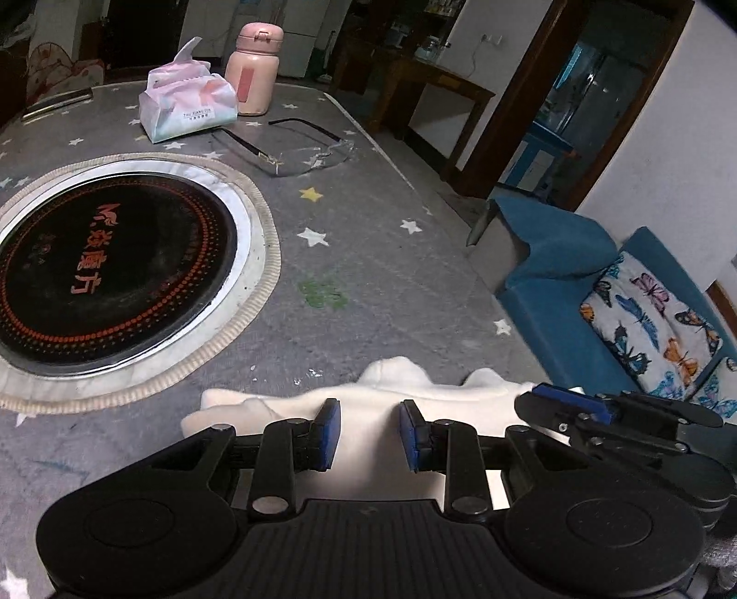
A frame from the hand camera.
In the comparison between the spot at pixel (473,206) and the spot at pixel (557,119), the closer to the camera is the spot at pixel (473,206).
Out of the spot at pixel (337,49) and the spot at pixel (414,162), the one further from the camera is the spot at pixel (337,49).
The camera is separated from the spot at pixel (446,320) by 27 cm.
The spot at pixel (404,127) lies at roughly 262 cm from the camera.
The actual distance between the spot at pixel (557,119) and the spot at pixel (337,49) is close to 267 cm.
